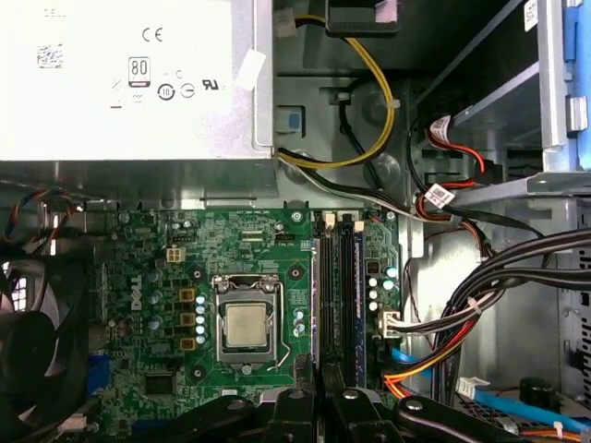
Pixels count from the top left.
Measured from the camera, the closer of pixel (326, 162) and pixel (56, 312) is pixel (56, 312).
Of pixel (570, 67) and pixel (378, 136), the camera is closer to pixel (570, 67).
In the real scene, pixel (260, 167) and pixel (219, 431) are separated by 4.0 inches, point to point.
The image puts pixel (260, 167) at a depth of 6.3 inches.
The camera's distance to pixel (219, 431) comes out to 3.9 inches.
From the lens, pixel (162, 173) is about 6.8 inches away.
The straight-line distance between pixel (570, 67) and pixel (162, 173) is 7.0 inches.
